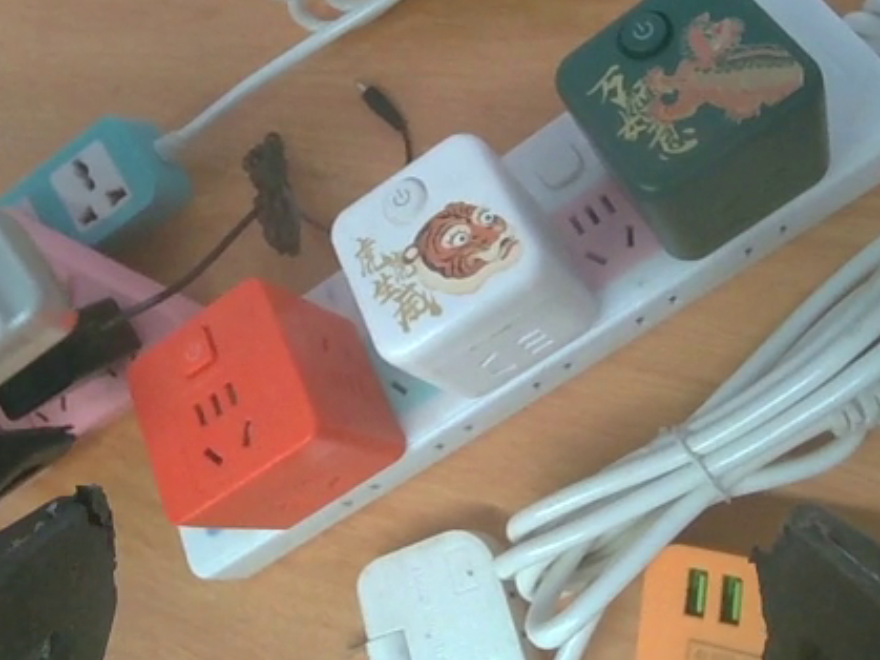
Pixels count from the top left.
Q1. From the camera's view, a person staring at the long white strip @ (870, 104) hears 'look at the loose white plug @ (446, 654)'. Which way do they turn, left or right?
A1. left

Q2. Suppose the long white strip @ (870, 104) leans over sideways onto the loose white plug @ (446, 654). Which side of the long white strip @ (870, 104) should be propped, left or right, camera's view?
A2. left

